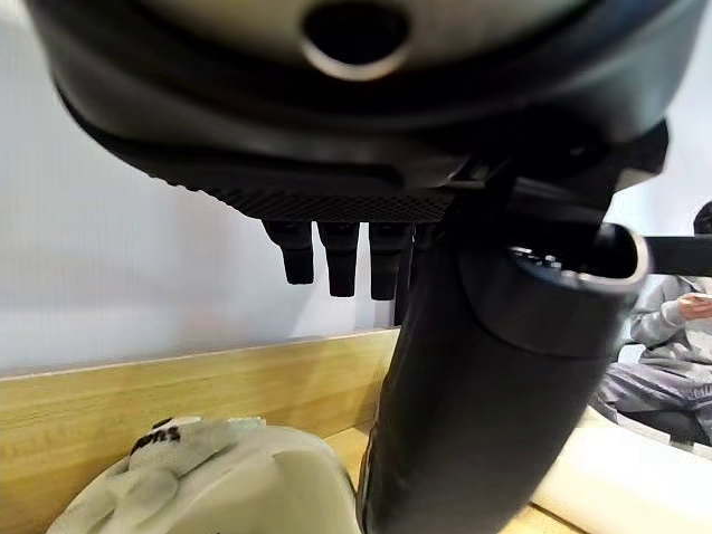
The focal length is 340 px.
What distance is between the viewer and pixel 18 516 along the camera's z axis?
5.49 inches

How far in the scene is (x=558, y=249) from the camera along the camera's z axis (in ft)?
0.172

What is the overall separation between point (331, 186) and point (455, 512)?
0.262 feet

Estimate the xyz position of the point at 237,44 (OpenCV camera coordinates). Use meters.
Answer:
(-0.014, -0.027, 0.043)

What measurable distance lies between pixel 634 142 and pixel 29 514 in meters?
0.236

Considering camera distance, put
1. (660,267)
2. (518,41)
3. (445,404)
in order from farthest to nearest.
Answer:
1. (660,267)
2. (445,404)
3. (518,41)

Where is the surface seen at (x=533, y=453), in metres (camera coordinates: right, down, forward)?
(0.035, 0.037, 0.065)

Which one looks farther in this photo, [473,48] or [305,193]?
[305,193]

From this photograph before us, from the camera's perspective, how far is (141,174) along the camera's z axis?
20.0 cm

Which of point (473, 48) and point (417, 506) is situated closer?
point (473, 48)

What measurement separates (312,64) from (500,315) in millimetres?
45

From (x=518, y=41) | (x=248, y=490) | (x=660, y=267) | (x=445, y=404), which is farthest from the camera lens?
(x=660, y=267)

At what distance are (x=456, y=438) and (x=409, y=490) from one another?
0.023 meters

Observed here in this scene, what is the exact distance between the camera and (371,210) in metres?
0.076

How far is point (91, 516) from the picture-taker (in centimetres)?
11.2

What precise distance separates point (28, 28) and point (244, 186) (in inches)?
7.32

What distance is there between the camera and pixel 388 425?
0.078 meters

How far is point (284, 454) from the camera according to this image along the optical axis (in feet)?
0.394

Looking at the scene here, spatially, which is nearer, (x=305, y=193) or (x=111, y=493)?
(x=305, y=193)

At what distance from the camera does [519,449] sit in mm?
65

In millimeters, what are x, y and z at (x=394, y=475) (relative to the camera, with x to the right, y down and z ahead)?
(9, 49, 78)

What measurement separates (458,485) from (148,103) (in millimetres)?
90

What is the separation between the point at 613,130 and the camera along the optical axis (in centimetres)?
4.8
